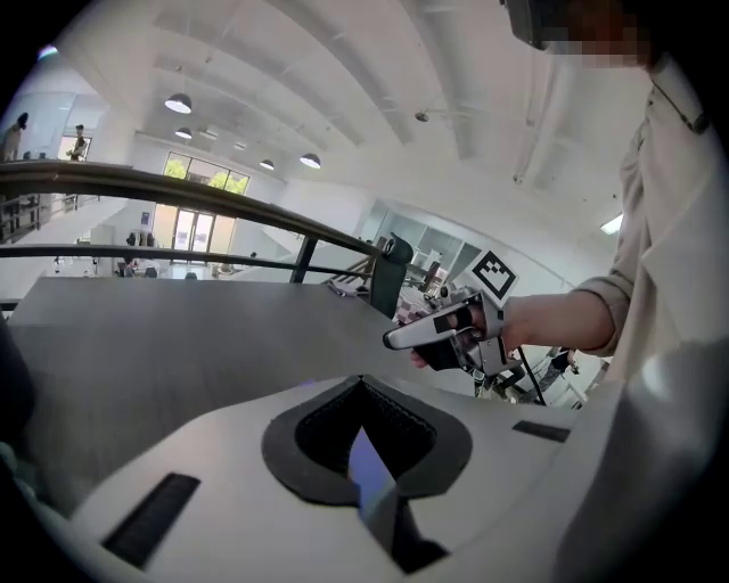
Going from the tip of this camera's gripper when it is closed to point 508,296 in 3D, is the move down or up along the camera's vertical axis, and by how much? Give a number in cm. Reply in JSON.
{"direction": "up", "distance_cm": 4.7}

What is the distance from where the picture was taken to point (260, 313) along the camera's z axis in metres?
0.431

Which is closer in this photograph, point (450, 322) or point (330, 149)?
point (450, 322)

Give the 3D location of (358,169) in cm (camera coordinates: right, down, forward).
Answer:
(-3.3, -322.6, 397.0)

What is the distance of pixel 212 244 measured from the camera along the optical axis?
4966mm

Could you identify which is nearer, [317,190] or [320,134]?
[320,134]

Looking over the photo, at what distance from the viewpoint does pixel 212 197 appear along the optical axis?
1.276 ft

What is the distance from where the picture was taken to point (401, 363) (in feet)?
1.630

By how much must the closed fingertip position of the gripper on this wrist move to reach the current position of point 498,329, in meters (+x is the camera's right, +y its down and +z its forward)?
(0.156, -0.008, 0.059)

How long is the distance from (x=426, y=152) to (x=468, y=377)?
4.330 meters

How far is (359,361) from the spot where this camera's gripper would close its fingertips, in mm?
349

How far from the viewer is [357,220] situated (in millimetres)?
4197

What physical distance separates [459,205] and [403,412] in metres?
3.743

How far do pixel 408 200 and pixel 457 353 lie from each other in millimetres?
3876

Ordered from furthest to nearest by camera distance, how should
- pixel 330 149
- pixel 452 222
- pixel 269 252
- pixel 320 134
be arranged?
1. pixel 269 252
2. pixel 330 149
3. pixel 320 134
4. pixel 452 222

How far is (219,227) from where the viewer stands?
4.962m

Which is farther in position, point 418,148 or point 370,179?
point 370,179

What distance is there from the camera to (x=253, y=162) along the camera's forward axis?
176.83 inches

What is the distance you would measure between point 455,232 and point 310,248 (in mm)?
4308

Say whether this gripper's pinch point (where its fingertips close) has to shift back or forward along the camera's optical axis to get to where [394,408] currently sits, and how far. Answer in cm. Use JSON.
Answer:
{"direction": "back", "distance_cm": 4.0}

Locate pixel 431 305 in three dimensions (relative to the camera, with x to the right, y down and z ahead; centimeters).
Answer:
(64.9, 13.1, 148.8)

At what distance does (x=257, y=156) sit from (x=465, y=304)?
717.7cm

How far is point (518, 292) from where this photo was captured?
2433 millimetres

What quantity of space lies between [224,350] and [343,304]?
50.1 cm

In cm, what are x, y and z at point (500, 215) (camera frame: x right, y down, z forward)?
(251.3, -135.0, 241.3)

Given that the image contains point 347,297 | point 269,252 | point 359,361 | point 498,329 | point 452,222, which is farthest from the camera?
point 269,252

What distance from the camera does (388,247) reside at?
1.028 meters
